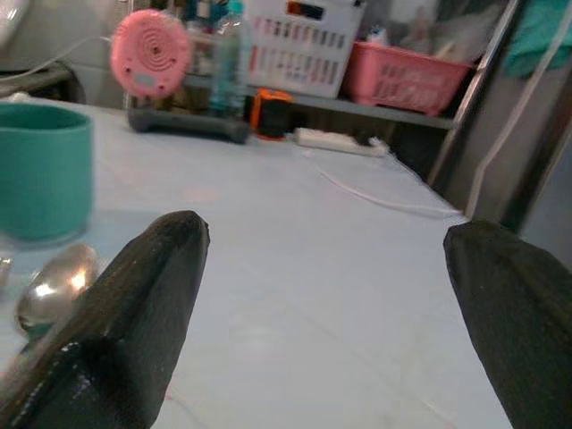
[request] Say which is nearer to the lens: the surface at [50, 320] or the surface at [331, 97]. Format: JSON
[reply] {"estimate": "surface at [50, 320]"}
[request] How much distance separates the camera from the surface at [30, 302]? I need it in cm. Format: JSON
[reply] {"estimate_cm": 20.7}
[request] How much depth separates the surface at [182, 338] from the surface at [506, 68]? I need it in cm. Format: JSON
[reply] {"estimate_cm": 66.2}
